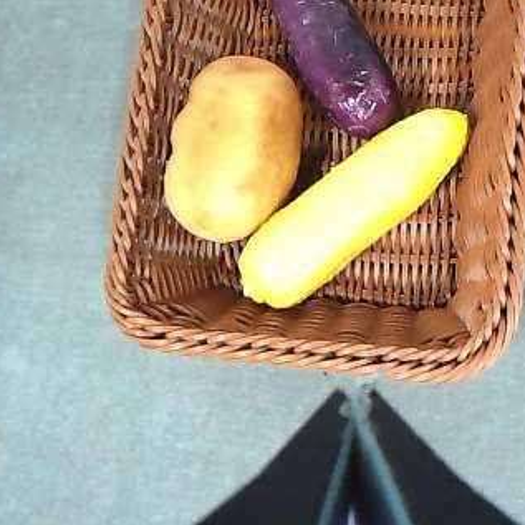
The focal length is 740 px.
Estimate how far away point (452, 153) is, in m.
0.36
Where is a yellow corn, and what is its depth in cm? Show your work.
Pixel: (390, 176)
Opposite edges: (244, 292), (466, 119)
Span in the image = √((466 − 244)² + (292 − 119)²) = 281 px
Physical span ≈ 13.4 cm
Depth = focal length × physical span ÷ span in the image = 740 × 13.4 ÷ 281 = 35.3 cm
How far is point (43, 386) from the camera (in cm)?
41.7
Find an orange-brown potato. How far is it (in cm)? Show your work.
Pixel: (239, 126)
Opposite edges: (220, 241), (250, 56)
Span in the image = √((250 − 220)² + (241 − 56)²) = 187 px
Physical span ≈ 8.9 cm
Depth = focal length × physical span ÷ span in the image = 740 × 8.9 ÷ 187 = 35.2 cm
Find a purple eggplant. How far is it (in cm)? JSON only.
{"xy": [341, 65], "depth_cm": 35.4}
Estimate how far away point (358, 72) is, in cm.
35.2
